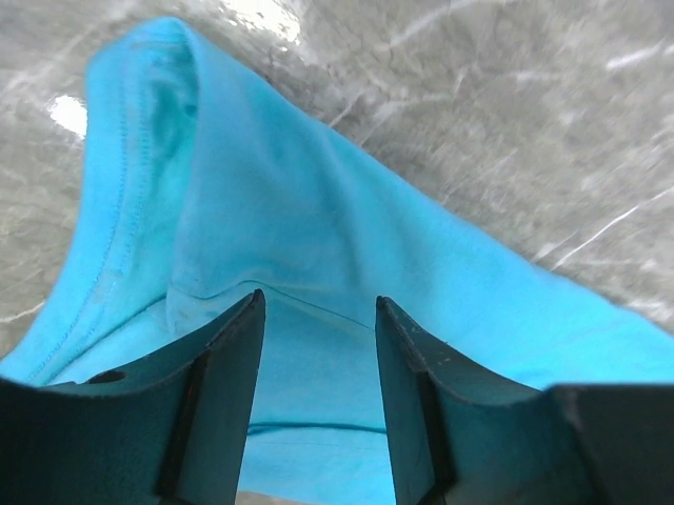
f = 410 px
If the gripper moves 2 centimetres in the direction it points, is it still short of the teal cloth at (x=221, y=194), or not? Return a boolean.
True

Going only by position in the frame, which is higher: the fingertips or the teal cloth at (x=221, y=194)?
The teal cloth at (x=221, y=194)

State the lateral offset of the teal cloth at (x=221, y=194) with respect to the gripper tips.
Left: 1.4 inches

